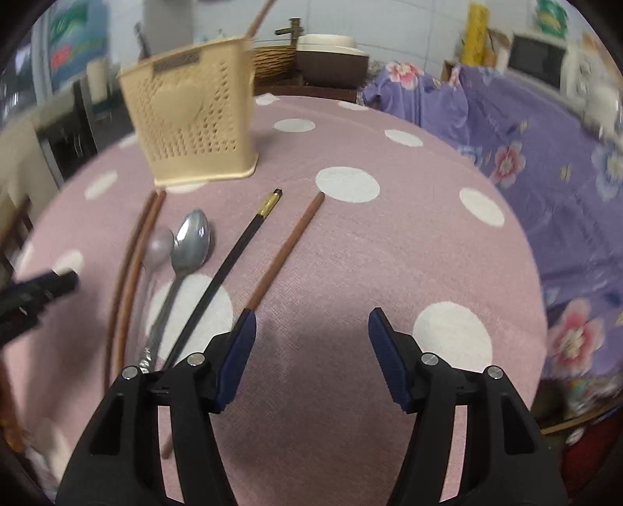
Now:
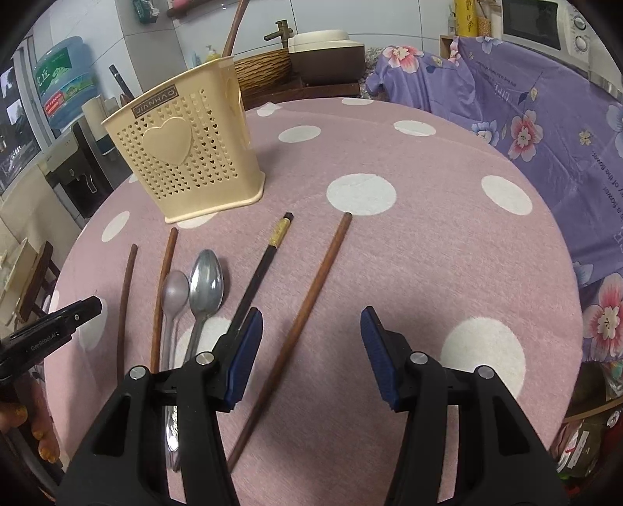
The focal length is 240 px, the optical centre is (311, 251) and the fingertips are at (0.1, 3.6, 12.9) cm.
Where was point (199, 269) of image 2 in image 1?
[187, 226]
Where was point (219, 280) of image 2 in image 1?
[205, 238]
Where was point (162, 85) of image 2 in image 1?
[188, 50]
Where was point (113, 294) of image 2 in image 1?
[91, 248]
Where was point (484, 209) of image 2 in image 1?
[460, 215]
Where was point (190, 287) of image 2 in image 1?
[175, 243]
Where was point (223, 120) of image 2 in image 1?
[235, 94]
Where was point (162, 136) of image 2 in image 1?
[173, 98]
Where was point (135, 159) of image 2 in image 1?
[141, 117]
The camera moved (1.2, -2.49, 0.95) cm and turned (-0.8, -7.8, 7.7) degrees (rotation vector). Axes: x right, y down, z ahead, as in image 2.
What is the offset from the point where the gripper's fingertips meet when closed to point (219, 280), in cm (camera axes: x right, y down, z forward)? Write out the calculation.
Same point in image 1: (205, 238)
Lens distortion: small
Without the rotation = (205, 238) rotated by (0.8, 7.8, -7.7) degrees = (241, 247)
Parallax in y = 247 - 280 = -33 px
Pixels from centre = 247 - 251 = -4 px
Depth = (focal length * move down - pixels from centre * move ahead) / parallax = (240 * (-2.49) - (-4) * 0.95) / (-33) = (-597.6 - (-3.8)) / (-33) = -593.8 / (-33) = 18.0 cm
Right of the camera ~ -7.4 cm
Down from the camera ~ 2.3 cm
From the fingertips = (right, down, depth) - fingertips = (-7.4, 2.3, 18.0) - (0.1, 3.6, 12.9) = (-7.5, -1.3, 5.1) cm
Between the fingers? no
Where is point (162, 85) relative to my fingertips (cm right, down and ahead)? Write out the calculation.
Same point in image 1: (188, 50)
Lens distortion: too large to triangulate
Depth ~ 13.4 cm
Right of the camera ~ -12.4 cm
Down from the camera ~ -13.9 cm
From the fingertips = (right, down, depth) - fingertips = (-12.4, -13.9, 13.4) - (0.1, 3.6, 12.9) = (-12.5, -17.5, 0.5) cm
Between the fingers? no
